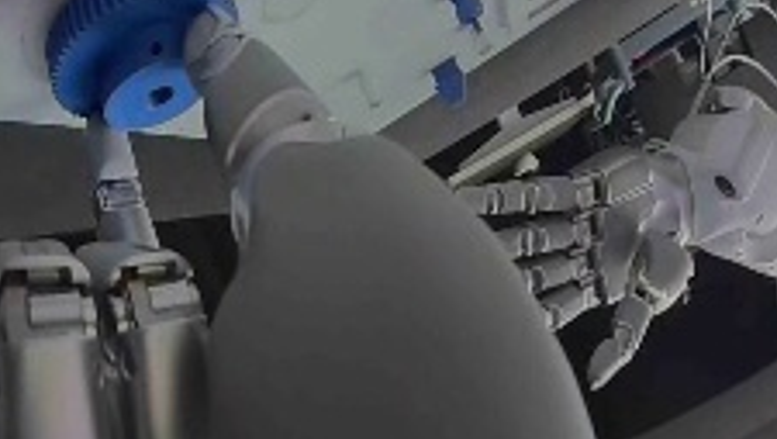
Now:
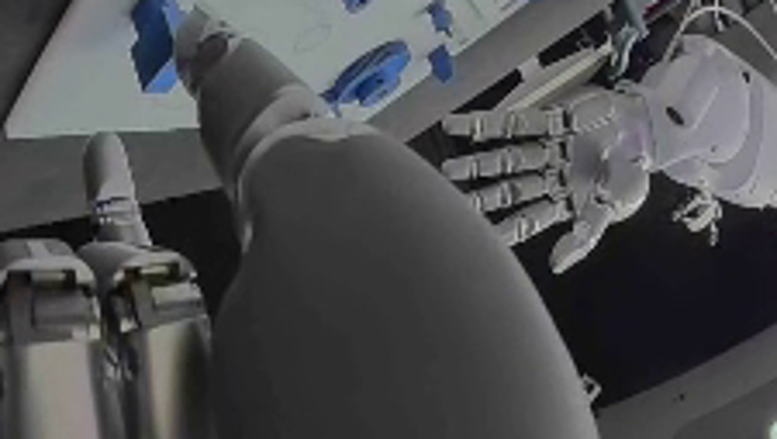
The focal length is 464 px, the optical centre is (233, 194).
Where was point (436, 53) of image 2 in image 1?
[444, 68]
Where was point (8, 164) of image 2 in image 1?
out of view
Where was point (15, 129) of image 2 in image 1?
out of view
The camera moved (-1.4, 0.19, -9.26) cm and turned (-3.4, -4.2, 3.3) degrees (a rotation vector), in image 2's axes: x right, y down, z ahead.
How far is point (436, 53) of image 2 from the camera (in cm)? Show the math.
In image 1: (444, 68)
Lens distortion: too large to triangulate
Estimated depth ~ 36.8 cm
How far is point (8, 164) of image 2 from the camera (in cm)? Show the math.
In image 1: out of view, so can't triangulate
Estimated depth ~ 22.4 cm
